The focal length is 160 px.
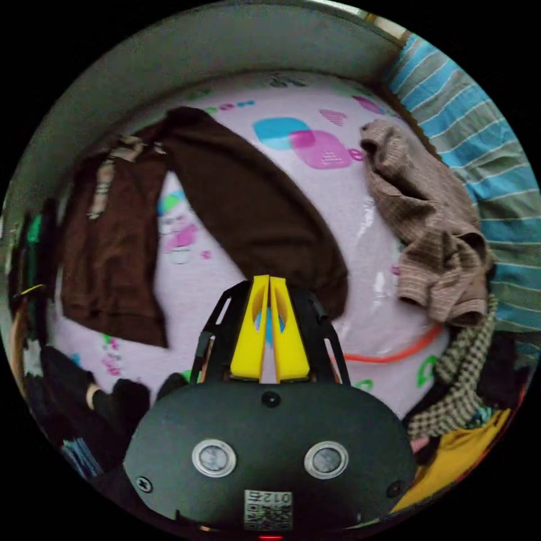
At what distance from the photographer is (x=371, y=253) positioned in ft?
0.794

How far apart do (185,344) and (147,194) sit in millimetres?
294

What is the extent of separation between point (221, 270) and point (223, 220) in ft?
0.255

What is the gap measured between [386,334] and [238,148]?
442mm

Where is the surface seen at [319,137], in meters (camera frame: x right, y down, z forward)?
(0.107, -0.307, 0.264)

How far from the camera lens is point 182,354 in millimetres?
214

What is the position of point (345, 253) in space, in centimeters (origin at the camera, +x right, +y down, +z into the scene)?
(12.0, -3.4, 24.0)

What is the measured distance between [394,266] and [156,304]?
425 millimetres

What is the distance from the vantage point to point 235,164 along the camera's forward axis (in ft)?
0.784

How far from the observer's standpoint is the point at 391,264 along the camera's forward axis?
9.55 inches

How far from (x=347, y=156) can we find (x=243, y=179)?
0.234 meters

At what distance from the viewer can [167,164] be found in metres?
0.237

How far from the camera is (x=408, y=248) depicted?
0.220 m

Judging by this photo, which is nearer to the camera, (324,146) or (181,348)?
(181,348)

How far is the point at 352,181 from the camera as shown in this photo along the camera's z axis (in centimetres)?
25.5

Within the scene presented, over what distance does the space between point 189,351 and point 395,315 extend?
366 millimetres

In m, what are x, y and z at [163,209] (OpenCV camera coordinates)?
(-0.195, -0.117, 0.232)

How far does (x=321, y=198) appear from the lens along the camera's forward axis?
247 millimetres

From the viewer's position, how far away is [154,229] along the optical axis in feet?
0.750
